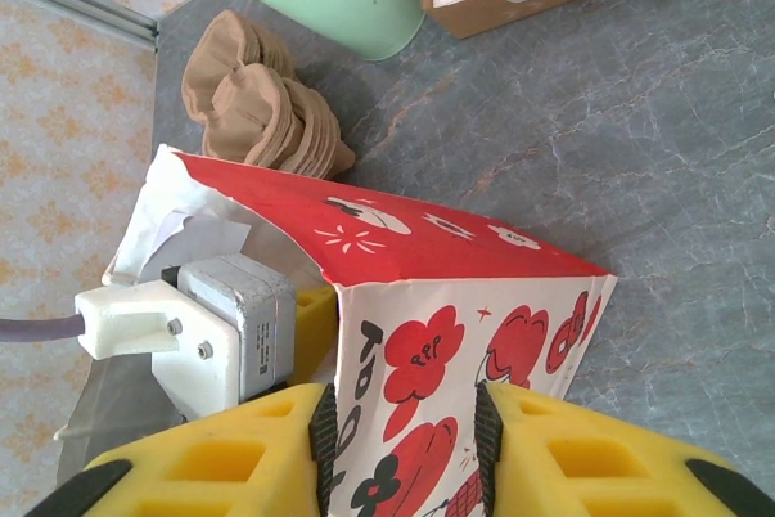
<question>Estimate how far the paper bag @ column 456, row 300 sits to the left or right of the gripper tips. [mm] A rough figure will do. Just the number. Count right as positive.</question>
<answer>18</answer>
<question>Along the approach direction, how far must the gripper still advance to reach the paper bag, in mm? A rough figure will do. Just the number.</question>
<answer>72</answer>
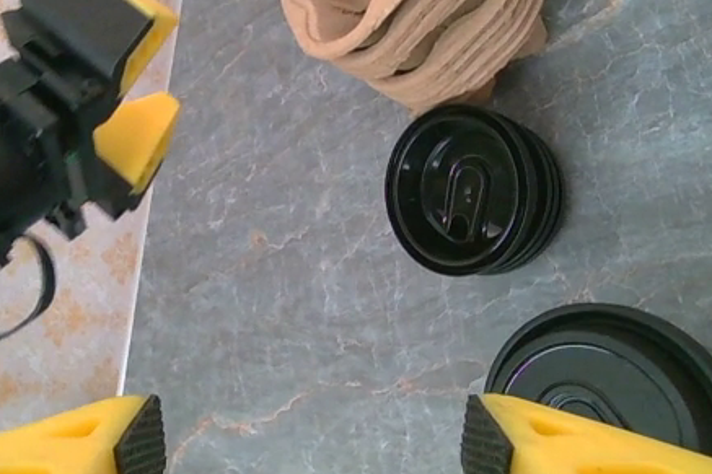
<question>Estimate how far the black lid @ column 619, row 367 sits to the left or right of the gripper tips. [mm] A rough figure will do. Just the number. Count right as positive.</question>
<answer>101</answer>
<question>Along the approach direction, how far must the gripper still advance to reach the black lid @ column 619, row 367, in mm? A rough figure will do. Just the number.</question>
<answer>91</answer>
